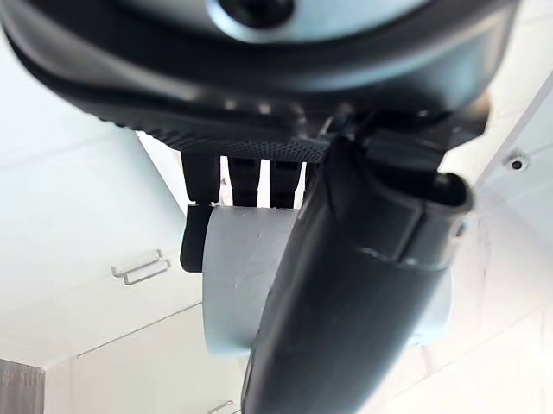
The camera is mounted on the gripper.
The z-distance from the camera to point column 107, row 393 is 898 mm.
The z-distance from the camera to point column 144, row 277 is 798 mm.
The camera is separated from point column 38, row 366 by 919 mm.
The straight-line distance between point column 38, row 366 and point column 107, row 393 is 280 mm.
Point column 102, row 261 lies at roughly 698 mm from the camera.
The z-distance from the camera to point column 195, row 335 is 987 mm.
Ranking point column 201, row 197 and point column 92, row 136 by depth, the farther comes out as point column 92, row 136.
Point column 195, row 335 lies at a distance from point column 102, row 261 of about 459 mm.
